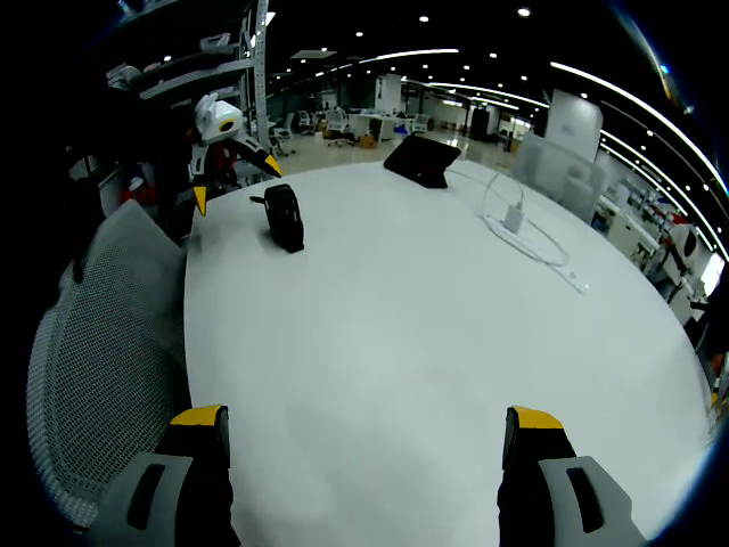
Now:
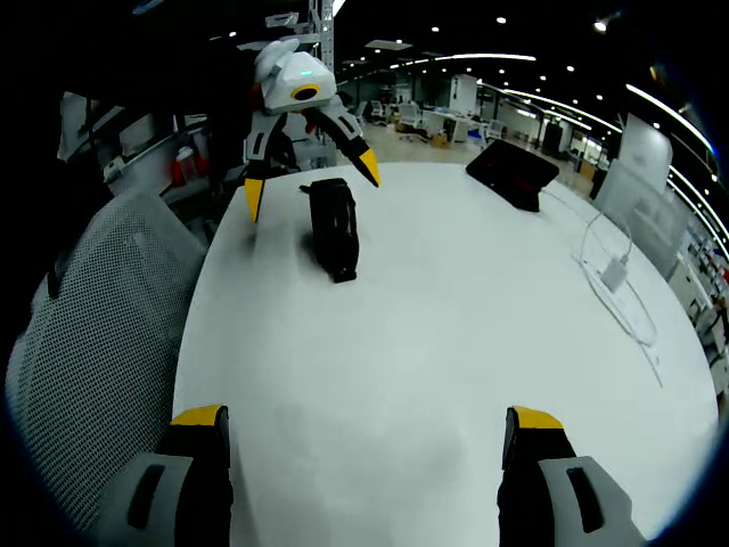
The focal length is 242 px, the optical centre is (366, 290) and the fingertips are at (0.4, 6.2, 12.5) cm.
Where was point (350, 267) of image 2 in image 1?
[299, 242]
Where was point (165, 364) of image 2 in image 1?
[164, 359]
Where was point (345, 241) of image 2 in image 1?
[293, 225]
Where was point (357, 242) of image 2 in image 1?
[301, 224]
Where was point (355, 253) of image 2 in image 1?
[301, 231]
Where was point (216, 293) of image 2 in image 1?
[202, 287]
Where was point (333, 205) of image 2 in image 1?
[282, 201]
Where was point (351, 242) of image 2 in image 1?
[297, 224]
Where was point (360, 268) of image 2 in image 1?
[307, 242]
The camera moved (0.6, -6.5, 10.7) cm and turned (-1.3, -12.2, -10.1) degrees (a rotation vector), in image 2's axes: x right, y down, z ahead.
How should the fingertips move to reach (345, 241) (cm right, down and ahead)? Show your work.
In image 1: (293, 225)
Lens distortion: too large to triangulate
Depth: about 24.0 cm
Right of the camera = (x - centre x) * depth / focal length = (345 - 366) * 24.0 / 242 = -2.1 cm
Down from the camera = (y - centre y) * depth / focal length = (241 - 290) * 24.0 / 242 = -4.9 cm
Offset = (right, down, depth) - fingertips = (-2.1, -4.9, 24.0) - (0.4, 6.2, 12.5) = (-2.5, -11.1, 11.5) cm
Would closing now pinch that exact spot? no
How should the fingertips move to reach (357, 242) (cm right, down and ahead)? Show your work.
In image 1: (301, 224)
Lens distortion: too large to triangulate
Depth: about 24.8 cm
Right of the camera = (x - centre x) * depth / focal length = (357 - 366) * 24.8 / 242 = -0.9 cm
Down from the camera = (y - centre y) * depth / focal length = (242 - 290) * 24.8 / 242 = -4.9 cm
Offset = (right, down, depth) - fingertips = (-0.9, -4.9, 24.8) - (0.4, 6.2, 12.5) = (-1.3, -11.1, 12.3) cm
Would closing now pinch that exact spot? no
